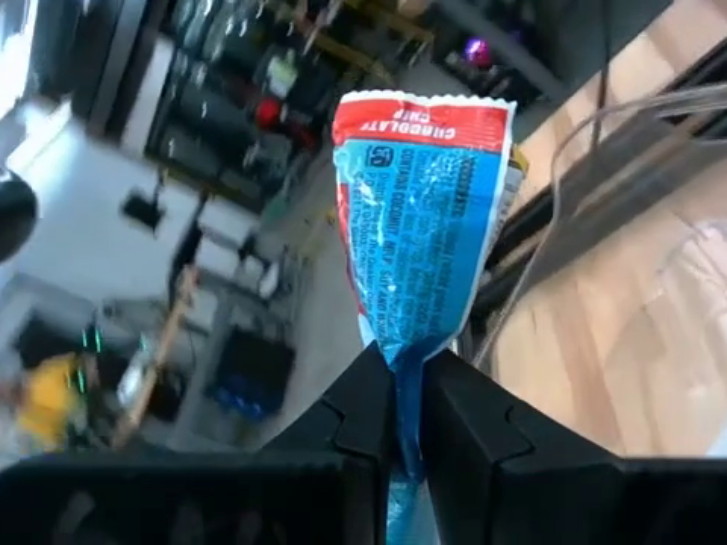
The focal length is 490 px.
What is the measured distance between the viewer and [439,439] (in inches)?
3.17

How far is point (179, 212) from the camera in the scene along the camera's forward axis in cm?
415.4

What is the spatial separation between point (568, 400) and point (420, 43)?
12.705ft

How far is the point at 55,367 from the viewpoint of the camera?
10.860ft

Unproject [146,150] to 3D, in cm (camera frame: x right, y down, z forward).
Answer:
(-203.8, -114.2, 458.3)

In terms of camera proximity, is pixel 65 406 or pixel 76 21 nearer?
pixel 65 406

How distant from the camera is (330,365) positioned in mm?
2800

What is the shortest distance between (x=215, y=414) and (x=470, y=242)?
3.409 m

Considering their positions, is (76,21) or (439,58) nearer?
(439,58)

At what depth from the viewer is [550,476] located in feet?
0.148

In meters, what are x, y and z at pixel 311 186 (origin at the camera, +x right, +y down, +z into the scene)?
(-0.532, -0.870, 5.011)

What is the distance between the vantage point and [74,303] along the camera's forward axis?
3716mm

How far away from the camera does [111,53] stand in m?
4.289

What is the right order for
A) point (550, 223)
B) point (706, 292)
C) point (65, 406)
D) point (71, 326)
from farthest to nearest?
point (71, 326) → point (65, 406) → point (550, 223) → point (706, 292)

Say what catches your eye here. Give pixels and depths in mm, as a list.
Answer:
- blue bar [417,212]: 86 mm

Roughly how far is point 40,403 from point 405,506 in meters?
3.927

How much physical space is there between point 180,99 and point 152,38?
1.735 ft

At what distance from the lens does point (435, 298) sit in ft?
0.285
